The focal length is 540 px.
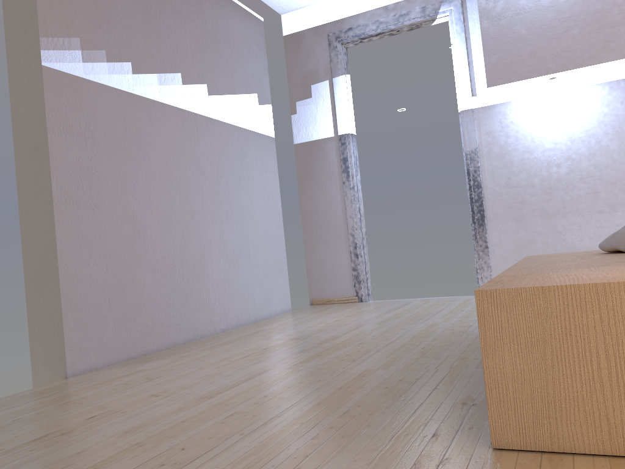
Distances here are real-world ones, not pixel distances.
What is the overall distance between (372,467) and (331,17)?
388 cm

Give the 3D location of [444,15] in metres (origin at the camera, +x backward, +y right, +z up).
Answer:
(-3.90, 0.95, 1.58)

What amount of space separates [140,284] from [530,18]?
2853 mm

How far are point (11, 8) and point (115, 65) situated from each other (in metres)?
0.48

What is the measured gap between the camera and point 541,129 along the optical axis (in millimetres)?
3607

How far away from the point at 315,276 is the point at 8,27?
2.69 meters

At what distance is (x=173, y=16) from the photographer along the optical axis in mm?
3120

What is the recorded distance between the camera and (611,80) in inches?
135

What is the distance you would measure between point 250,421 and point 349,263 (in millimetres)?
2876

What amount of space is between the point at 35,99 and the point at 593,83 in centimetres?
323

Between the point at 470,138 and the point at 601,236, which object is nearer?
the point at 601,236

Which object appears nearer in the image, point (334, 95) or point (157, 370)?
point (157, 370)

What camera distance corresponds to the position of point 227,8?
12.0 feet

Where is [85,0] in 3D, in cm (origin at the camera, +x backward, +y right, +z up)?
(-253, -106, 109)

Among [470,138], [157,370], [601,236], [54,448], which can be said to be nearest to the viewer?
[54,448]

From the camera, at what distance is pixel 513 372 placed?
102 cm

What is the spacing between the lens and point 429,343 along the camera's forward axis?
2.19 m

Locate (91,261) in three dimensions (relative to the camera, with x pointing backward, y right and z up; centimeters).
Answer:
(-240, -98, -12)

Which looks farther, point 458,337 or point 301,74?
point 301,74

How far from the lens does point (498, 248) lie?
12.2ft

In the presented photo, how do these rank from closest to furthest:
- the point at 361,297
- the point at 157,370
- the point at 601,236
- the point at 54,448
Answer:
the point at 54,448 < the point at 157,370 < the point at 601,236 < the point at 361,297

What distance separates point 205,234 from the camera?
3.18 metres

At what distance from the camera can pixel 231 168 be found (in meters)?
3.51
